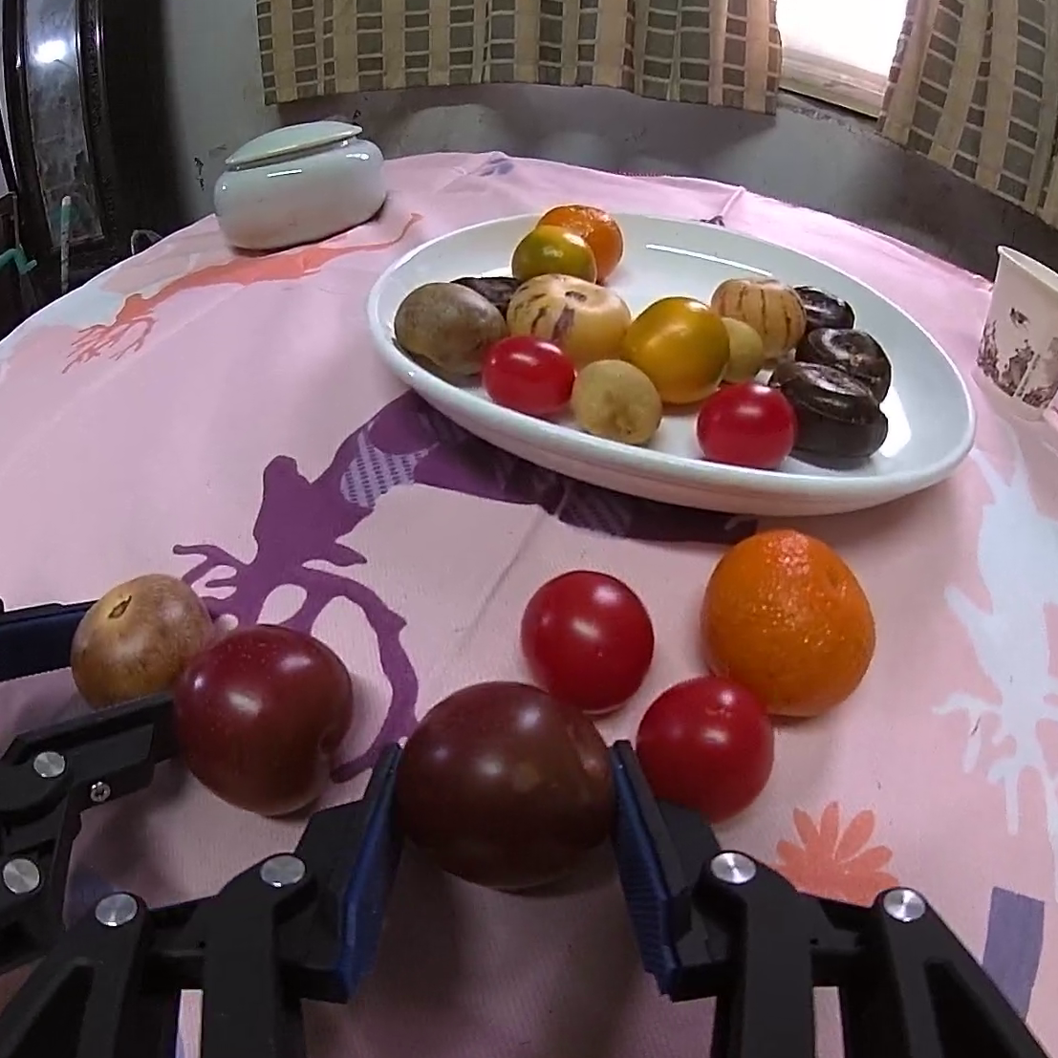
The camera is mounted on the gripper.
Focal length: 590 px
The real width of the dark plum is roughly 4 centimeters.
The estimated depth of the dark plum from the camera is 9 centimeters.
